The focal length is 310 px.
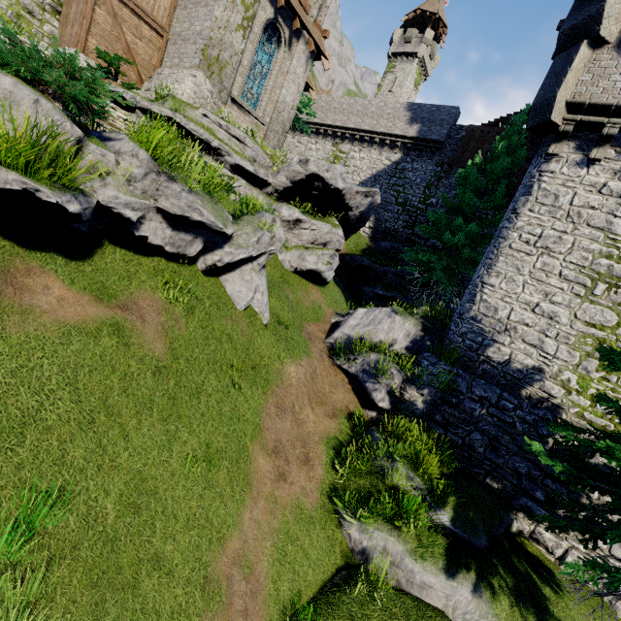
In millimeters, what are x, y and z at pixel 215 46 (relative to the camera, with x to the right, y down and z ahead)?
(-4023, -11243, 13203)

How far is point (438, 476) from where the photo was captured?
774 cm

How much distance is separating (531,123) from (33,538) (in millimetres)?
14267

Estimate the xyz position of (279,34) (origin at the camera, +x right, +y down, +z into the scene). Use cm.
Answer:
(-150, -1358, 1527)

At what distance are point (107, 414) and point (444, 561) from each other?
24.3ft

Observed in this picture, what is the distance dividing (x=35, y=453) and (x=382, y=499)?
264 inches

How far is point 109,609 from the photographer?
3939 millimetres

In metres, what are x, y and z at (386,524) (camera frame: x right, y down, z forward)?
(1.71, 4.79, 6.95)

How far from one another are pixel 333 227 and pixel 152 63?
11109 millimetres

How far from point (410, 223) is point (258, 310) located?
19.0 metres

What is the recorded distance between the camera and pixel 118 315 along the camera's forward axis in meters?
5.66

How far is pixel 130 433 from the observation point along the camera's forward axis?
5.09 metres

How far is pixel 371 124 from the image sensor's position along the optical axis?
1033 inches

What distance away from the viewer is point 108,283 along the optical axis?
6027 millimetres

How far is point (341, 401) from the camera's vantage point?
10156 mm

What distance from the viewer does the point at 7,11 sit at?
12.0 meters

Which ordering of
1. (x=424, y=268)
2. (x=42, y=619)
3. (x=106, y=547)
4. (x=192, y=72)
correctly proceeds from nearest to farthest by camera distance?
1. (x=42, y=619)
2. (x=106, y=547)
3. (x=192, y=72)
4. (x=424, y=268)

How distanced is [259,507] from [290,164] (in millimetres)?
13875

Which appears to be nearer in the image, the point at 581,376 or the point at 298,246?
the point at 581,376

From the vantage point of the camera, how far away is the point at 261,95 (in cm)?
1617

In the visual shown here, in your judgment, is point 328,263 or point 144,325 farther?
point 328,263

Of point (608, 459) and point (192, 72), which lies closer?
point (608, 459)

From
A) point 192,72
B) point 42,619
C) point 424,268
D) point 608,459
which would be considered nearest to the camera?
point 42,619
